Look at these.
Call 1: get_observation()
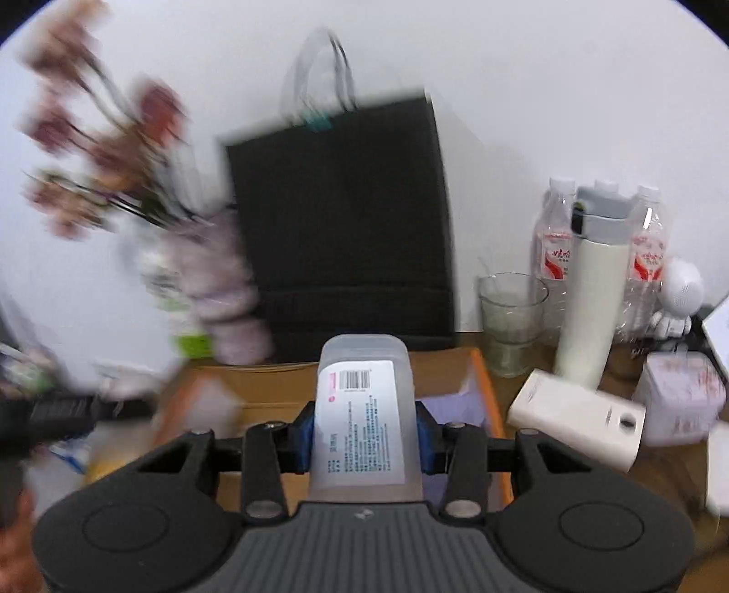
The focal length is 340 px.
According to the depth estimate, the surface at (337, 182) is 33 cm from the camera.
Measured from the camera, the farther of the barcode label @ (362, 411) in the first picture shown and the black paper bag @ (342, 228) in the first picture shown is the black paper bag.
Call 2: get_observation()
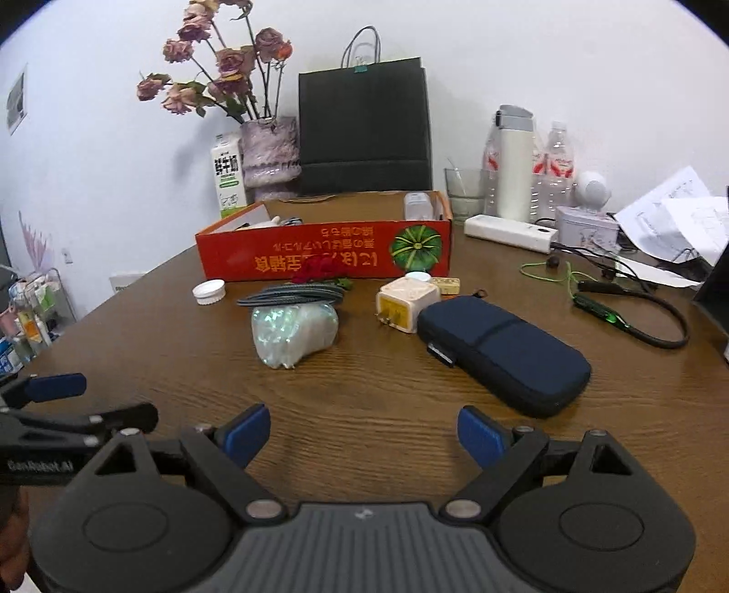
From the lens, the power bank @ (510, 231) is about 47 cm away.
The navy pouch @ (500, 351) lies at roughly 21 cm from the camera.
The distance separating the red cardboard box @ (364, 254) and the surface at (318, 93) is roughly 41 cm.
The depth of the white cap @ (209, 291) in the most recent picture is 37 cm.
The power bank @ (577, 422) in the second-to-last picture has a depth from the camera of 28 cm.
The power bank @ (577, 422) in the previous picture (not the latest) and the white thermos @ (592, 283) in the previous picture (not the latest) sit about 14 cm from each other.
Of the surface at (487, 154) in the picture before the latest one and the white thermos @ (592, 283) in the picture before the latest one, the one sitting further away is the surface at (487, 154) in the picture before the latest one.
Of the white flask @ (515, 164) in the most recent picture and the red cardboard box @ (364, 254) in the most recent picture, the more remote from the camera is the white flask.
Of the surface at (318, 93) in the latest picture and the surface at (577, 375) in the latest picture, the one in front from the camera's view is the surface at (577, 375) in the latest picture.
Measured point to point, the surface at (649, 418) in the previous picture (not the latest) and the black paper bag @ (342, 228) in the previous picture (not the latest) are 39 cm apart.
